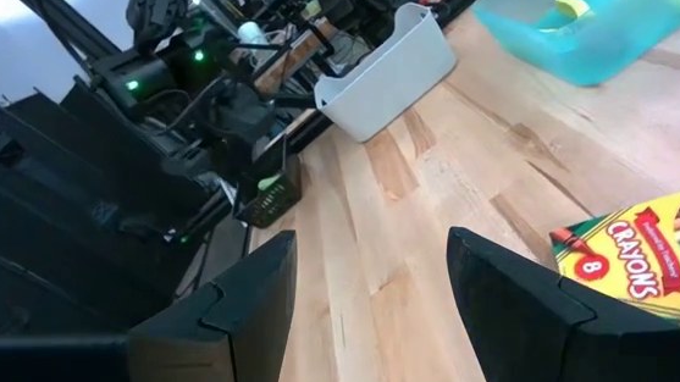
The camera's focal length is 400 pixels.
Where along the depth axis is the surface at (520, 151), counting from the camera?
(A) 34.3 centimetres
(B) 69.6 centimetres
(C) 141.4 centimetres
(D) 16.9 centimetres
(A)

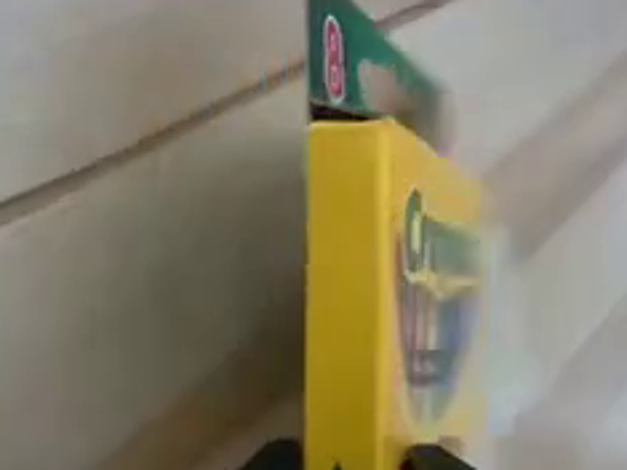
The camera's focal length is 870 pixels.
Where along the depth axis is the surface at (348, 252), counting from the camera?
(A) 9.2 centimetres
(B) 15.0 centimetres
(C) 5.6 centimetres
(D) 3.5 centimetres
(A)

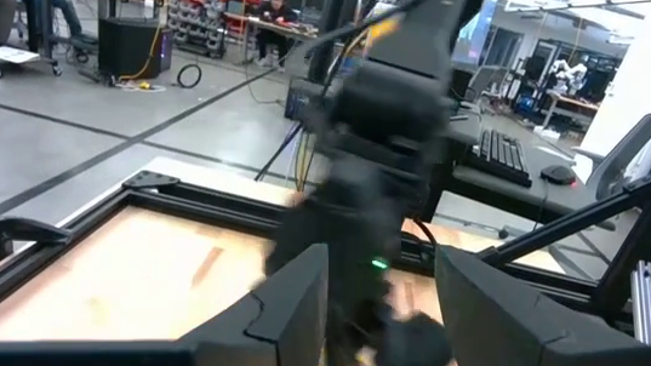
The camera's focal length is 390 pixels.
Where along the depth axis is the surface at (567, 171), counting from the camera?
(A) 99.8 centimetres
(B) 364.6 centimetres
(C) 190.8 centimetres
(A)

